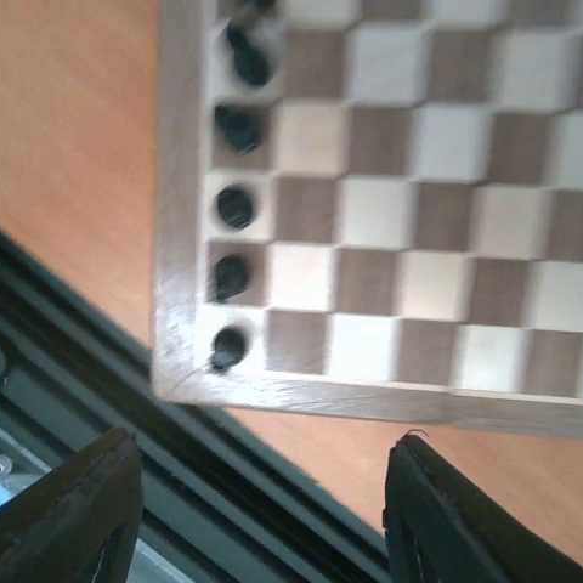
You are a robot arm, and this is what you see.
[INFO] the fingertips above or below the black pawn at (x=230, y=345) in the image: Below
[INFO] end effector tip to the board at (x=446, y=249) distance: 14.9 centimeters
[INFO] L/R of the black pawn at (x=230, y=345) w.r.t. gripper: Left
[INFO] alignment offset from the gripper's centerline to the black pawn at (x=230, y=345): Left: 1.9 centimeters, then down: 4.9 centimeters
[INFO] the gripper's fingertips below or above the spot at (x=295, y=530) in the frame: Above
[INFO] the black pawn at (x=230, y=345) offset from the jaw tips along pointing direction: 12.0 centimeters
